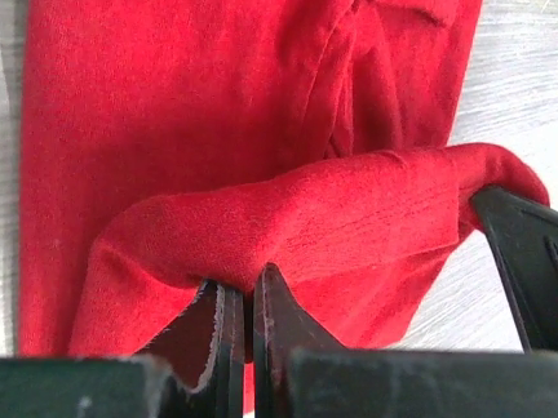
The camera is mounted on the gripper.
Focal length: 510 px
Work out how far the surface at x=475, y=88 is from the camera's viewpoint. Answer in a sentence. Seen from the camera, the surface at x=475, y=88 lies at a depth of 12.2 in.
Tell me the distance between the camera and the surface at x=49, y=191. Answer in a sentence. The depth at the surface at x=49, y=191 is 6.0 in.
I need the depth offset of the surface at x=536, y=182 relative to the surface at x=97, y=13, please. Answer in a sentence. The range offset of the surface at x=536, y=182 beyond the surface at x=97, y=13 is 3.7 in.
I'm trying to figure out if the surface at x=84, y=29 or the surface at x=491, y=347 is closer to the camera. Which? Answer in a sentence. When the surface at x=84, y=29 and the surface at x=491, y=347 are compared by distance to the camera, the closer is the surface at x=84, y=29.
